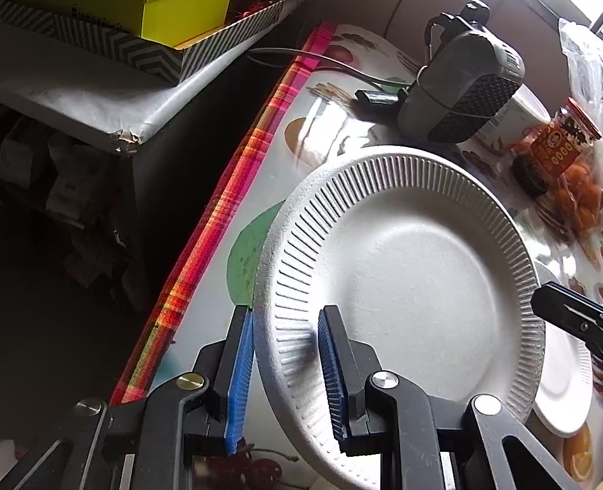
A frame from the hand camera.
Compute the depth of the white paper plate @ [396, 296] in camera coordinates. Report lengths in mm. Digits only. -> 156
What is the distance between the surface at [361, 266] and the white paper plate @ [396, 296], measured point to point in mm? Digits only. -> 23
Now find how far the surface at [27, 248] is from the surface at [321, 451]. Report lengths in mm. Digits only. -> 919
